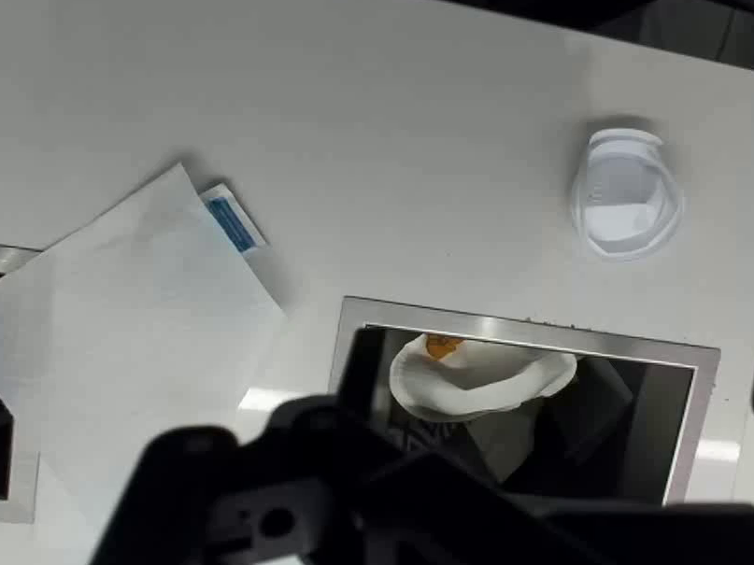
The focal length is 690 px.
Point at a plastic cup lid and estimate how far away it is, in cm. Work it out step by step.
Location: (627, 195)
Edges: (625, 128), (625, 257)
Span in the image = 257 - 128 = 129 px
Real span: about 9.1 cm
Depth = focal length * real span / span in the image = 690 * 9.1 / 129 = 48.7 cm
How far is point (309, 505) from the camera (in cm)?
11.3
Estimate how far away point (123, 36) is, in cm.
42.2
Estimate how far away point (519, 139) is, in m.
0.470
